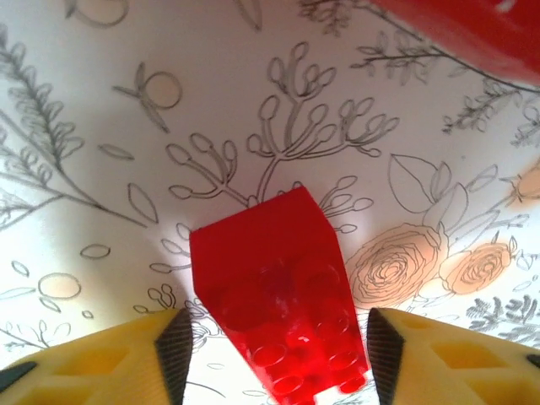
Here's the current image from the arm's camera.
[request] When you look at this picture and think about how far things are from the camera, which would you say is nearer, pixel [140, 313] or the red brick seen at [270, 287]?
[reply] the red brick seen at [270, 287]
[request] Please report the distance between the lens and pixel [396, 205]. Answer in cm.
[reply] roughly 9.5 centimetres
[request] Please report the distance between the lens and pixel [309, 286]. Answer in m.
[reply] roughly 0.071 metres
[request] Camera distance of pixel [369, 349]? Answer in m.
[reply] roughly 0.089 metres
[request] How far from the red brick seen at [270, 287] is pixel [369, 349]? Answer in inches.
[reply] roughly 1.6 inches
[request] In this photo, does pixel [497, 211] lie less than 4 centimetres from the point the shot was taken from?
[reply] no
